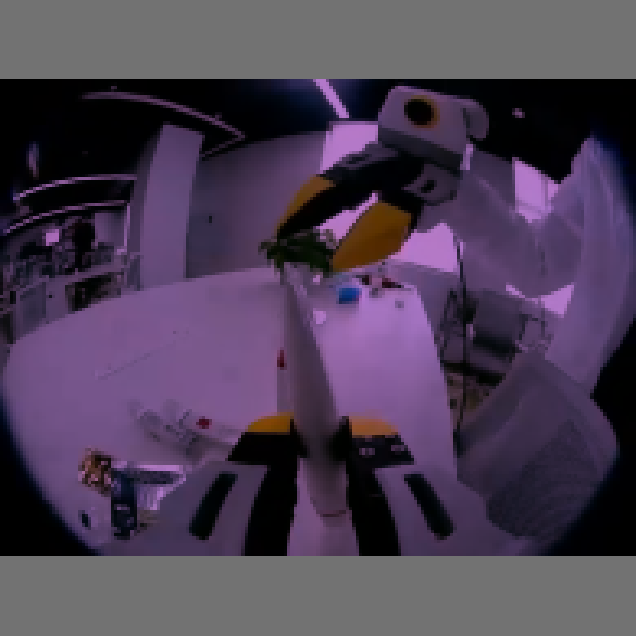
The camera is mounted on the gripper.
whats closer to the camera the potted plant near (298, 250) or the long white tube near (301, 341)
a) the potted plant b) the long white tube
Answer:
b
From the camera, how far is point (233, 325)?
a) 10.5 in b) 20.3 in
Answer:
b
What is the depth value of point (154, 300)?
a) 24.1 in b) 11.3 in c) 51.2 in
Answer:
a
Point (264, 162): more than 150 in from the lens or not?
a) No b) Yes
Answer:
a
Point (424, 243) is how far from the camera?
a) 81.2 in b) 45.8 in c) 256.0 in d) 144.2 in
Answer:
a
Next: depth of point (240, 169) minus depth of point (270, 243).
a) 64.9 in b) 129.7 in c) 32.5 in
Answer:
a
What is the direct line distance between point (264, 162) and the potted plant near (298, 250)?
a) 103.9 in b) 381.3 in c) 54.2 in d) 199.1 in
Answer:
a
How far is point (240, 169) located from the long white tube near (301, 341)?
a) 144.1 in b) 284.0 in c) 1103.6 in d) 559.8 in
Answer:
a
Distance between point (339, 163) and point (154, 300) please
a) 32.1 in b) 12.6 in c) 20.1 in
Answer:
a
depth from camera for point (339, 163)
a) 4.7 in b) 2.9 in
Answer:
a
